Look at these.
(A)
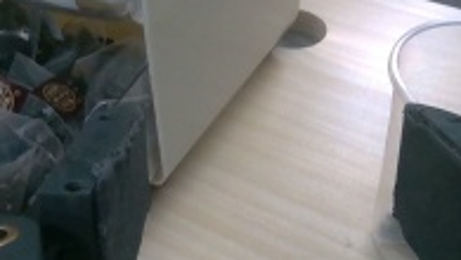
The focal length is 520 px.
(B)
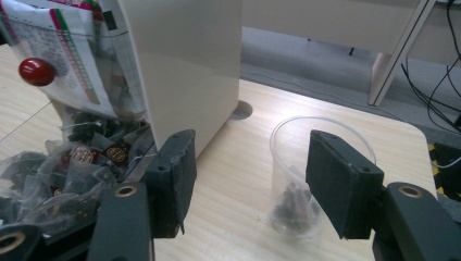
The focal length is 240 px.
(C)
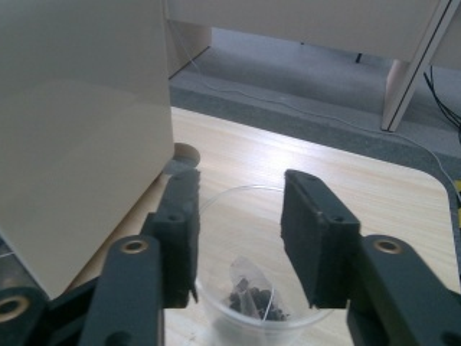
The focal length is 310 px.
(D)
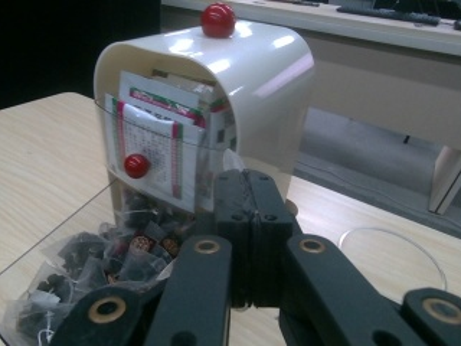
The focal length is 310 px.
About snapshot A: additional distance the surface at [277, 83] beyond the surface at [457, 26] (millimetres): 116
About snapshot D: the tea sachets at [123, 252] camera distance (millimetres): 248
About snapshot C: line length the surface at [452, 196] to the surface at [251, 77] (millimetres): 1151
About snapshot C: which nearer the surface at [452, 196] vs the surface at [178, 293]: surface at [178, 293]
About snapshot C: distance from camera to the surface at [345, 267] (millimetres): 76
